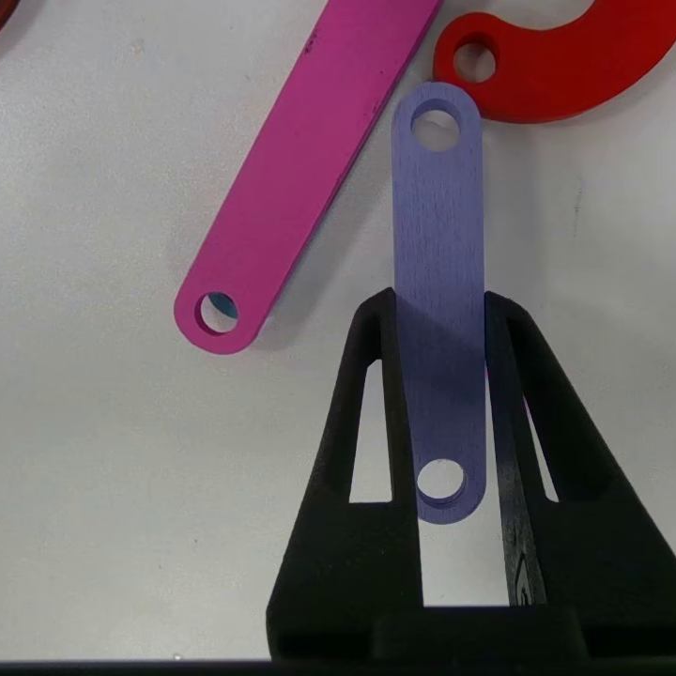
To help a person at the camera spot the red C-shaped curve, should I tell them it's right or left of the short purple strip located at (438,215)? Right.
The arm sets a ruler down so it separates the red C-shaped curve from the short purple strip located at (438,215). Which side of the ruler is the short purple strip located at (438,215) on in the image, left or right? Left.
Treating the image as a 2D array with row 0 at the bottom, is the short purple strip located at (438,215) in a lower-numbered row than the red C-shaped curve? Yes.
